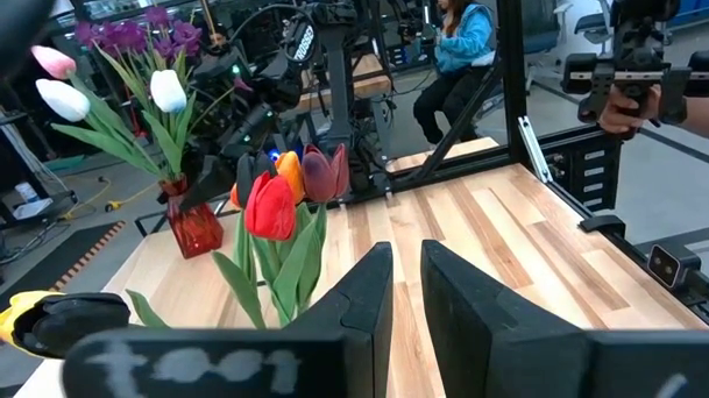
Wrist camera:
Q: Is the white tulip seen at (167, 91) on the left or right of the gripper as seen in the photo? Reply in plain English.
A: To line up with the white tulip seen at (167, 91), the gripper must shift left.
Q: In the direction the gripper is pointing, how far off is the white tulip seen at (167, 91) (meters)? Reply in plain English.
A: The forward offset of the white tulip seen at (167, 91) from the gripper's fingertips along the gripper's pointing direction is 0.32 m.
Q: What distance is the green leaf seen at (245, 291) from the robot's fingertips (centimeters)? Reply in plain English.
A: The green leaf seen at (245, 291) sits 23 cm from the gripper's fingertips.
